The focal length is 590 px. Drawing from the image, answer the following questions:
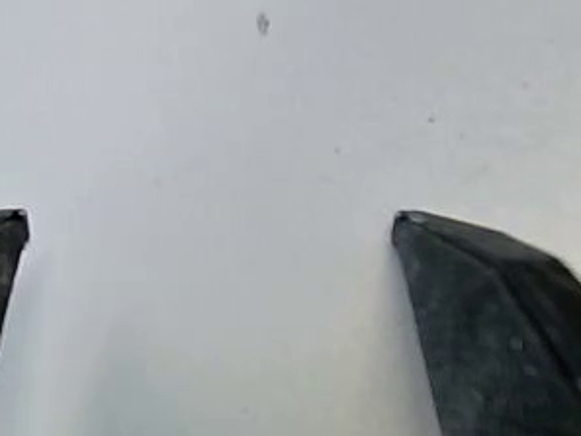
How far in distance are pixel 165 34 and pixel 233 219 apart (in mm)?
52

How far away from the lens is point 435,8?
0.433ft

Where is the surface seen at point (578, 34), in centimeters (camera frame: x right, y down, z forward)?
(5.7, -3.7, 12.7)

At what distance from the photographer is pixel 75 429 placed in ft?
0.35

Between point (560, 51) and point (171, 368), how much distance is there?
98 mm

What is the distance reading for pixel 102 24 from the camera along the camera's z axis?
5.55 inches

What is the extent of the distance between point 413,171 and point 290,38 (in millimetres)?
42

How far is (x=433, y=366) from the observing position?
0.331ft

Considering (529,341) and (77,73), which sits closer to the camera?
(529,341)

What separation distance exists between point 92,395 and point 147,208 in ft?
0.12

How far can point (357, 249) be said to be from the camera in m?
0.12

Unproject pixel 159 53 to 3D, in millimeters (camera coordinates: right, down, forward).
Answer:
(-31, -39, 136)

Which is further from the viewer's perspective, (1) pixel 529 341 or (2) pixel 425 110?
(2) pixel 425 110

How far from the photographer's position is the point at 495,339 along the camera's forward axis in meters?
0.07

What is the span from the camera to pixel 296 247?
11.7 centimetres

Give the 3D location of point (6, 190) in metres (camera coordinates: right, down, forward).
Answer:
(-0.065, -0.006, 0.128)

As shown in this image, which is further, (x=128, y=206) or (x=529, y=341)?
(x=128, y=206)

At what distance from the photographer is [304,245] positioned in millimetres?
117

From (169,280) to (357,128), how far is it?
0.162 ft

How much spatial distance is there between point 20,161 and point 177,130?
38 mm

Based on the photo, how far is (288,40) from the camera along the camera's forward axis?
0.13 m
